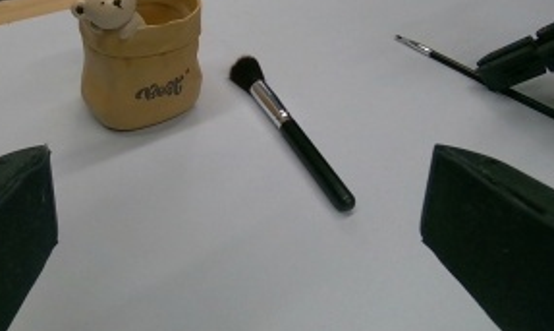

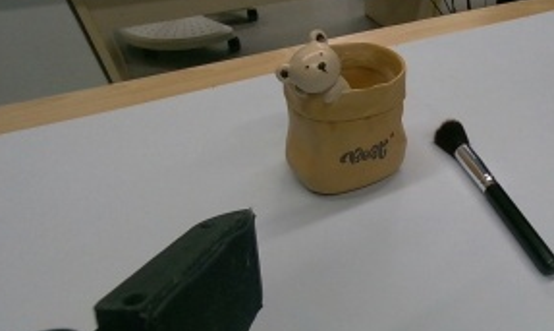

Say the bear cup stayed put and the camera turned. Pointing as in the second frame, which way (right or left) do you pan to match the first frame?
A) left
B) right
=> B) right
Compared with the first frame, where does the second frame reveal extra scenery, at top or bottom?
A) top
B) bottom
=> A) top
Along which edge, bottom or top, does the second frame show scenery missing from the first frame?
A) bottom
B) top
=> B) top
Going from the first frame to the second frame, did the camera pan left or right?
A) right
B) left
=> B) left
